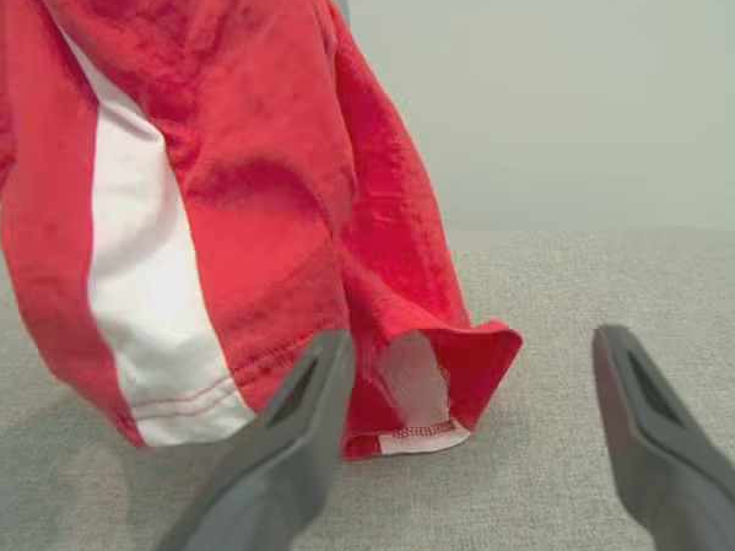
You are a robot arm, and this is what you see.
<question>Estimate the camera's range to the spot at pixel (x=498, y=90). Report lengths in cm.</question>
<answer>72.6 cm</answer>
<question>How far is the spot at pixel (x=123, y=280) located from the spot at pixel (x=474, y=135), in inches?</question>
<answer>24.5 in</answer>
